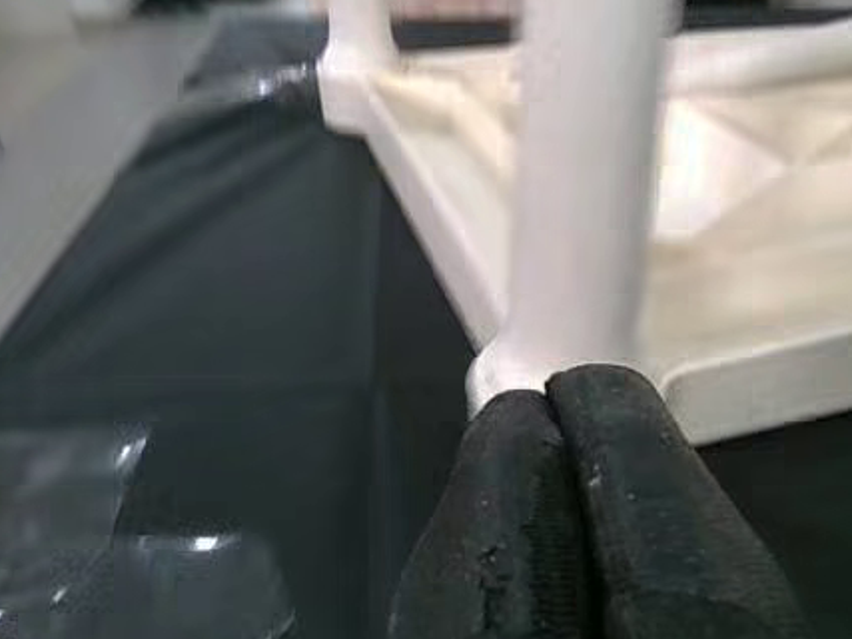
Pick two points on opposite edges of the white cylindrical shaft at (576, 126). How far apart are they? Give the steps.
True size ≈ 3.2 cm
Endpoints: (524, 120), (654, 135)
Size in pixels = √((654 − 524)² + (135 − 120)²) = 131 px
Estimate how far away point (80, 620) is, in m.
0.204
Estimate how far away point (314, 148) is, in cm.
46.3
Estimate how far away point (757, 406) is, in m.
0.253
